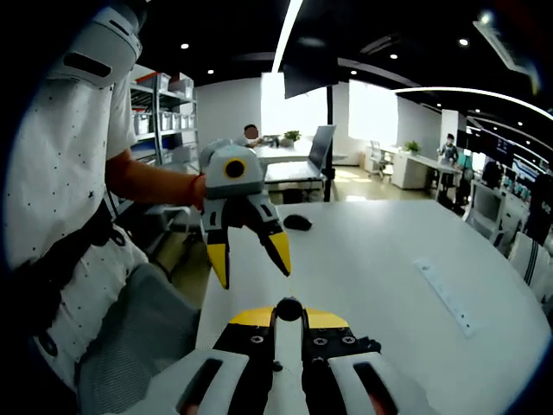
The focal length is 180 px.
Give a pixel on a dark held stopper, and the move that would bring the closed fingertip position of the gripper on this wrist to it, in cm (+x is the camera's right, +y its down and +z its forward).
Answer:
(289, 309), offset (-0.1, -0.3, -1.2)

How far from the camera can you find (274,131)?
401.5cm

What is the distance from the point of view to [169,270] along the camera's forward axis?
1.40 m

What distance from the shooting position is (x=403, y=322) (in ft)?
0.95

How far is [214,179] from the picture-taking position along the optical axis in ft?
0.71

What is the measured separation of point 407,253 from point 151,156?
2439 mm

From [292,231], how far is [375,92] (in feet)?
17.46

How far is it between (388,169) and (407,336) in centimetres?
461.1

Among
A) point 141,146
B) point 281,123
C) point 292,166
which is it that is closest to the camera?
point 292,166

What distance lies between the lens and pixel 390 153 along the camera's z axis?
3776mm

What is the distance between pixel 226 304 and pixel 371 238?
1.585 feet

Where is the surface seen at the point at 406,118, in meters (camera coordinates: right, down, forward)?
(3.640, -3.064, 3.934)

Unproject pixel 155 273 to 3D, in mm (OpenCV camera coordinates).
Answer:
(-242, 99, 271)

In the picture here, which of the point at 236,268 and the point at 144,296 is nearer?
the point at 144,296

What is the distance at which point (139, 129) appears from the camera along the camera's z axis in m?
1.21

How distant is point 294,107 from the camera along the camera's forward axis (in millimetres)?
3766

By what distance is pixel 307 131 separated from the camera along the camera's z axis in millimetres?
4050

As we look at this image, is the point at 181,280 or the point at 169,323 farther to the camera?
the point at 181,280
